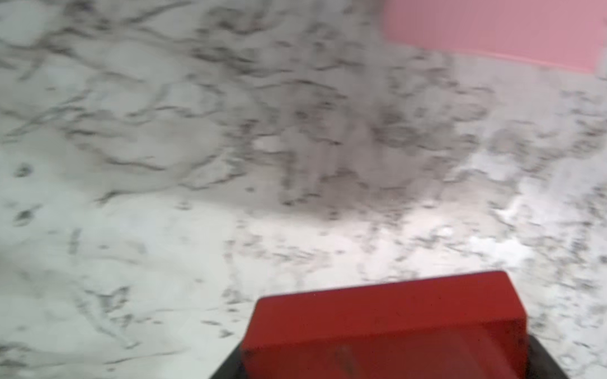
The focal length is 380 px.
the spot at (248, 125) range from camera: 12 centimeters
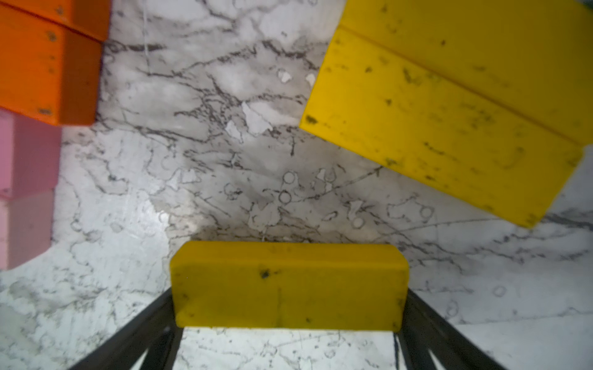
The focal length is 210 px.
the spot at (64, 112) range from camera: 7 centimeters
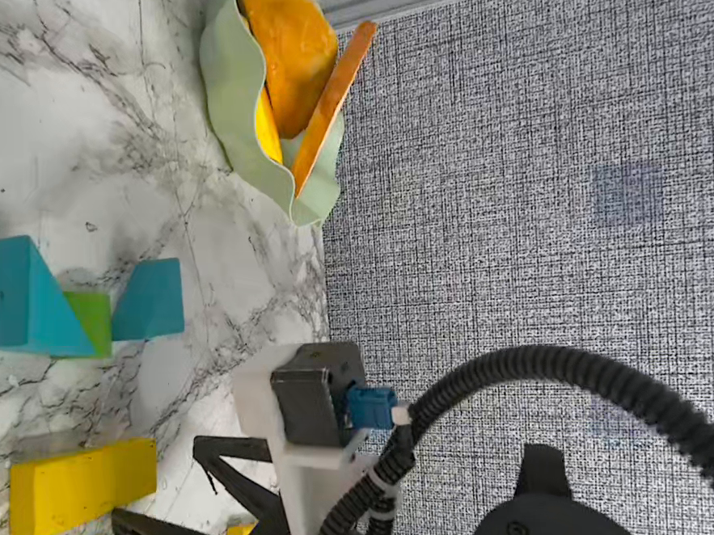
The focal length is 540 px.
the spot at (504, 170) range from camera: 70 centimeters
